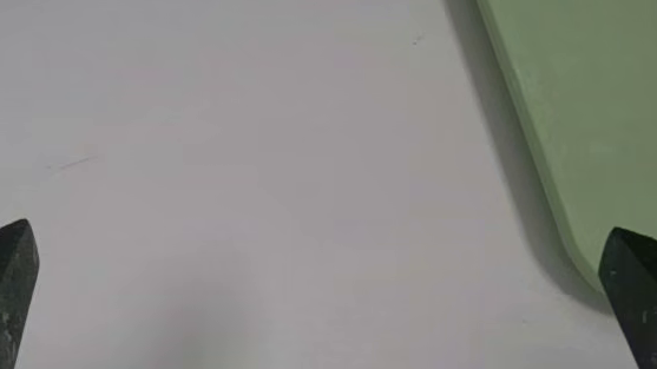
Distance, the surface at (392, 150) to the surface at (130, 13)? Say it as you would aloud.
ten centimetres
How far from the surface at (461, 149) is the surface at (175, 68)? Say it as you would aloud.
ten centimetres
Which is nearer to the camera, would you say: the surface at (130, 13) or the surface at (161, 274)?
the surface at (161, 274)
please estimate depth for the surface at (461, 149)
Say it as you would aloud.
twenty-seven centimetres
how far away is the surface at (161, 274) from the surface at (294, 241)
Say it as you would aloud.
four centimetres
distance from camera to the surface at (294, 241)? Say it as you would aloud.
twenty-four centimetres
